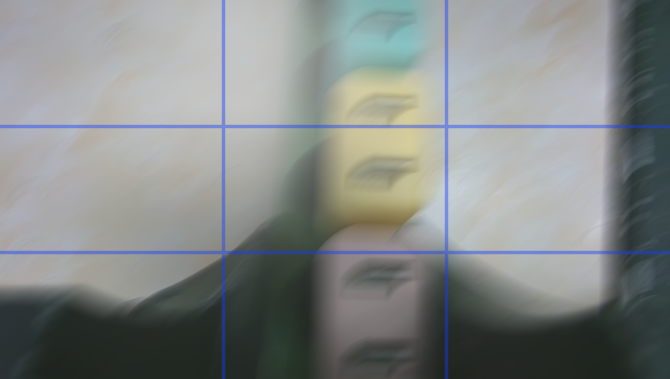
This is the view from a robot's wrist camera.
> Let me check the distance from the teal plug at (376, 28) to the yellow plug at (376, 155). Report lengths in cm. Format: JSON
{"estimate_cm": 3.9}
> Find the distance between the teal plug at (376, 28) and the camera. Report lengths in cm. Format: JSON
{"estimate_cm": 10.3}
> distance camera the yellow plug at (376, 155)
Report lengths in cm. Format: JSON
{"estimate_cm": 9.3}
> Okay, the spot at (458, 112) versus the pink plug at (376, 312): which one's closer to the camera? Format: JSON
{"estimate": "pink plug at (376, 312)"}
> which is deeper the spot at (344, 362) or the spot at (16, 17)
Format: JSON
{"estimate": "spot at (16, 17)"}
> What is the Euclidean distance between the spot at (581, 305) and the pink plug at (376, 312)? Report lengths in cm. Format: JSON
{"estimate_cm": 12.8}
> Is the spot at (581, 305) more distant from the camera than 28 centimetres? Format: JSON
{"estimate": false}
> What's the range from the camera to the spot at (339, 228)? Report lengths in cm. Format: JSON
{"estimate_cm": 10.0}
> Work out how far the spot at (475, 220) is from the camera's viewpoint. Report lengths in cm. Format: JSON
{"estimate_cm": 17.0}
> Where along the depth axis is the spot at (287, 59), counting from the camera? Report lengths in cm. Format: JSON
{"estimate_cm": 18.9}
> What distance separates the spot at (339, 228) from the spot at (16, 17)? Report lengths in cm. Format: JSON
{"estimate_cm": 21.7}
